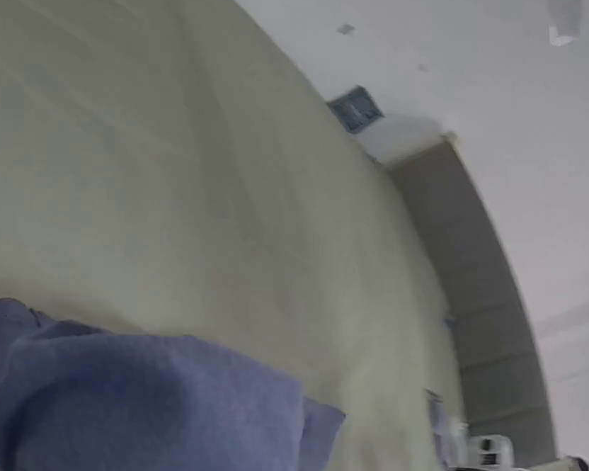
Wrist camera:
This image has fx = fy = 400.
1. Compare the depth of pixel <334, 383> and pixel <475, 214>. Which is farther?
Pixel <475, 214>.
2. checking depth order, pixel <340, 157> or pixel <293, 117> nearer the camera?
Pixel <293, 117>.
3. I need to know: is pixel <178, 231> nearer the camera than pixel <483, 403> is? (Y/N)
Y.
4. what depth is pixel <132, 229> at
23.0cm.
